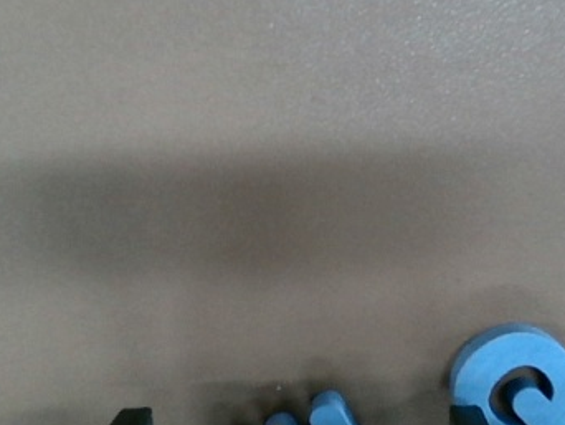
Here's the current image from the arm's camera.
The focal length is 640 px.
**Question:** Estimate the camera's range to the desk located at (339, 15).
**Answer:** Around 14.6 cm.

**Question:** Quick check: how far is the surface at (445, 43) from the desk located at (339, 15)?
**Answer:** Somewhere around 2.5 cm.

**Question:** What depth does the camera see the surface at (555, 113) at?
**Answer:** Close to 14.4 cm.

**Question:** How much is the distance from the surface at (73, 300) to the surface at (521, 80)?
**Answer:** ~12.1 cm

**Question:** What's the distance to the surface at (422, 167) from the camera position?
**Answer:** About 14.9 cm from the camera.

